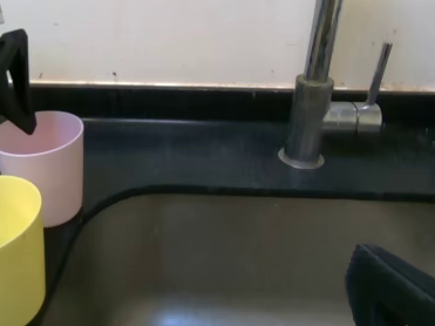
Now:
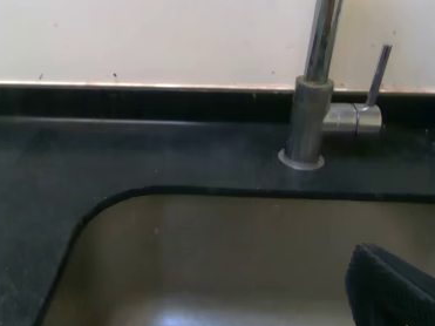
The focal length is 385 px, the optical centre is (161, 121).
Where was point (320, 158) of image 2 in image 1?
[320, 157]
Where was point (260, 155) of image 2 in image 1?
[261, 154]
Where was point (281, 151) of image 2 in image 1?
[282, 150]
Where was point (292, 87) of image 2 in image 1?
[292, 86]
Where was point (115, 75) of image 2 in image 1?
[115, 74]
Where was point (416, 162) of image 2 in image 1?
[417, 161]
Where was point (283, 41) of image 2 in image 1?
[283, 40]
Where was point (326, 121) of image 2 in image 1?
[326, 120]
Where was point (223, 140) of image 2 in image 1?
[223, 139]
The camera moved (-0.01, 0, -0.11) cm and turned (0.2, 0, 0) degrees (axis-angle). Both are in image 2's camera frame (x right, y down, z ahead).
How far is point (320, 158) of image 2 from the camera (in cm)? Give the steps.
Match in image 1: (320, 157)
Lens distortion: small
Corrected for the turn = (320, 157) rotated by (-0.2, 0, 0) degrees = (320, 158)
Parallax in x = 320 - 320 = 0 px, too small to triangulate
Estimated depth ≈ 46.0 cm
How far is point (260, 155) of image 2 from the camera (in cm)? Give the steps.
Match in image 1: (261, 154)
Lens distortion: small
Corrected for the turn = (261, 154) rotated by (-0.2, 0, 0) degrees = (261, 155)
Parallax in x = 261 - 260 = 1 px, too small to triangulate
Estimated depth ≈ 46.3 cm
